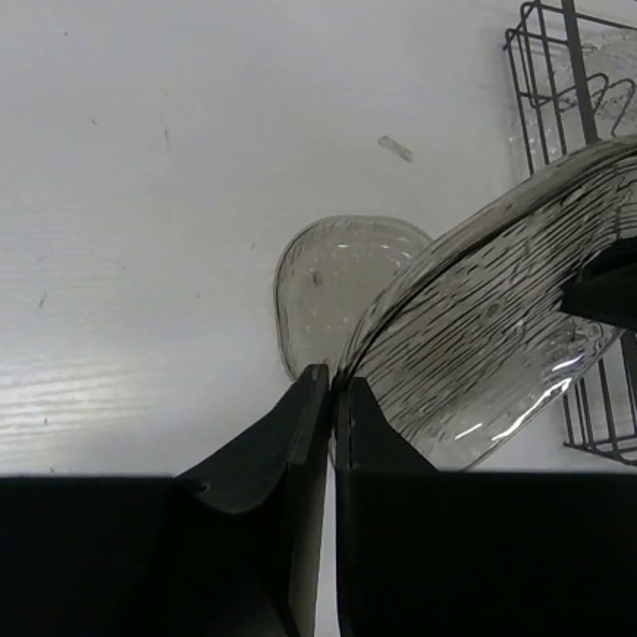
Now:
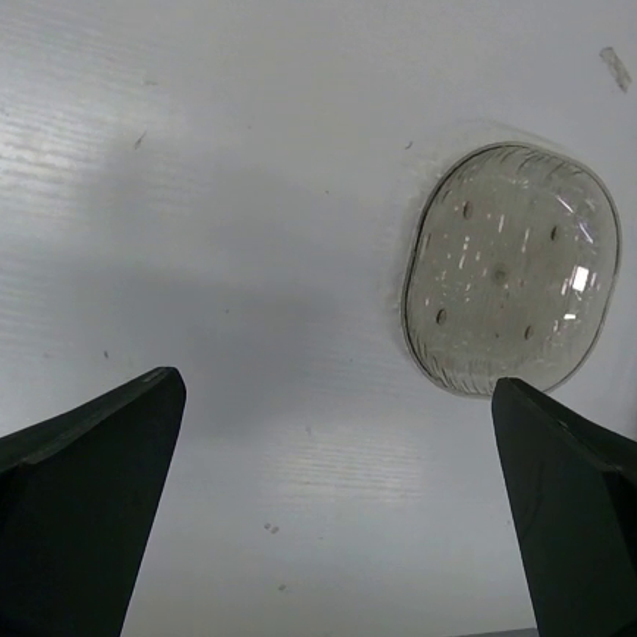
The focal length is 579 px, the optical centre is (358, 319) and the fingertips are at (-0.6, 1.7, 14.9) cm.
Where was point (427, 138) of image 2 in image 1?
[265, 235]
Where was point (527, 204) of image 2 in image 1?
[364, 257]
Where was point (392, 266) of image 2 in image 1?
[268, 336]
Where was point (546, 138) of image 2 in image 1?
[355, 209]
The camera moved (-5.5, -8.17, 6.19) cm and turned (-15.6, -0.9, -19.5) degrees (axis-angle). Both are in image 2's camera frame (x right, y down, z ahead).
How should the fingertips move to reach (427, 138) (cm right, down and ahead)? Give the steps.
Same point in image 1: (265, 235)
Lens distortion: small
With the camera's turn undone = (265, 235) rotated by (15.6, 0.9, 19.5) degrees = (331, 38)
Disparity in y = 38 - 138 = -100 px
Pixels from centre = 38 - 319 = -281 px
Depth = (focal length · move down - pixels from centre · move ahead) / disparity = (579 · (-8.17) - (-281) · 6.19) / (-100) = (-4730.43 - (-1739.39)) / (-100) = -2991.04 / (-100) = 29.9 cm
Right of the camera = (x - centre x) · depth / focal length = (427 - 358) · 29.9 / 579 = 3.6 cm
Down from the camera = (y - centre y) · depth / focal length = (138 - 319) · 29.9 / 579 = -9.3 cm
Offset = (right, down, depth) - fingertips = (3.6, -9.3, 29.9) - (-0.6, 1.7, 14.9) = (4.2, -11.0, 15.0) cm
Between the fingers? no
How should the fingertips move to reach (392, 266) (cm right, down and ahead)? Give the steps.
Same point in image 1: (268, 336)
Lens distortion: small
With the camera's turn undone = (268, 336) rotated by (15.6, 0.9, 19.5) degrees = (301, 148)
Disparity in y = 148 - 266 = -118 px
Pixels from centre = 148 - 319 = -171 px
Depth = (focal length · move down - pixels from centre · move ahead) / disparity = (579 · (-8.17) - (-171) · 6.19) / (-118) = (-4730.43 - (-1058.49)) / (-118) = -3671.94 / (-118) = 31.1 cm
Right of the camera = (x - centre x) · depth / focal length = (392 - 358) · 31.1 / 579 = 1.8 cm
Down from the camera = (y - centre y) · depth / focal length = (266 - 319) · 31.1 / 579 = -2.8 cm
Offset = (right, down, depth) - fingertips = (1.8, -2.8, 31.1) - (-0.6, 1.7, 14.9) = (2.4, -4.5, 16.2) cm
Between the fingers? no
